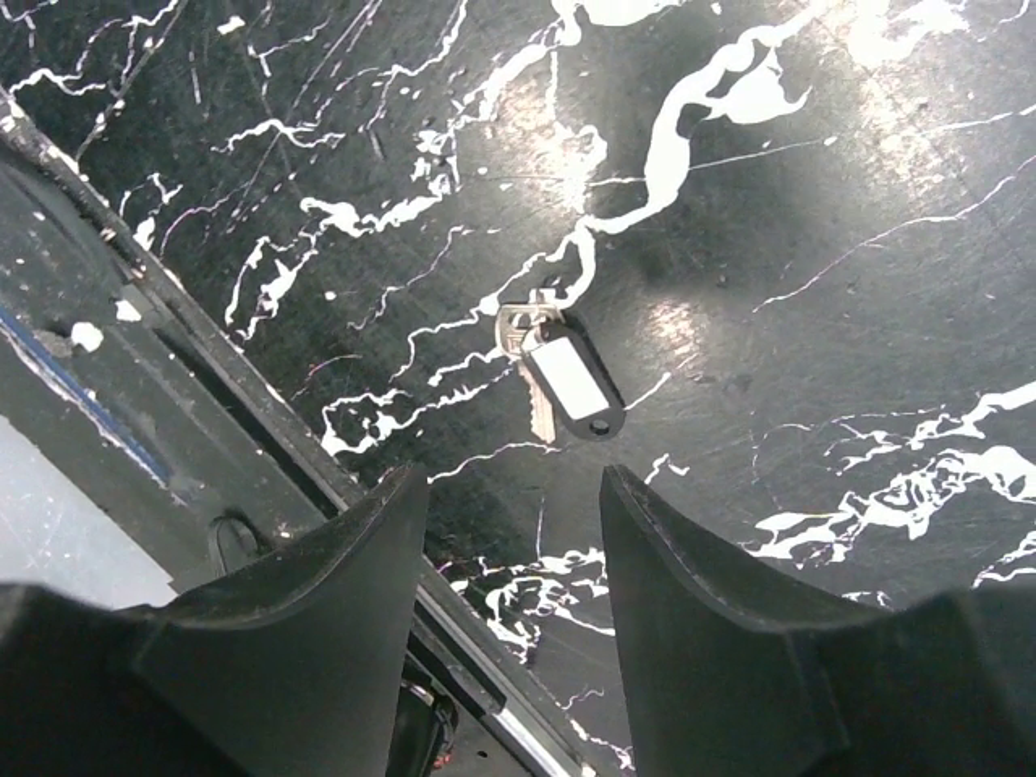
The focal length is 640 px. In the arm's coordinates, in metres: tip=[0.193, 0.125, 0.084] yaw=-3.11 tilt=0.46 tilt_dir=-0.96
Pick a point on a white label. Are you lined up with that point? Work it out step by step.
White label: pixel (559, 363)
Spot straight below the gripper: (570, 359)
Offset right in the picture ≈ -0.004 m
Offset up in the picture ≈ -0.002 m
Picture right, in the arm's axes = (cos(yaw), sin(yaw)) = (cos(-3.11), sin(-3.11)) = (-1.000, -0.032)
Picture up, in the arm's axes = (-sin(yaw), cos(yaw)) = (0.032, -1.000)
Move = offset right * picture right + offset up * picture up = -0.004 * (-1.000, -0.032) + (-0.002) * (0.032, -1.000) = (0.004, 0.002) m
Goal = tip + move = (0.193, 0.125) + (0.004, 0.002) = (0.197, 0.127) m
Length of the move = sqrt(0.004^2 + 0.002^2) = 0.004 m
Lined up (within 0.02 m)? 0.004 < 0.02, so yes
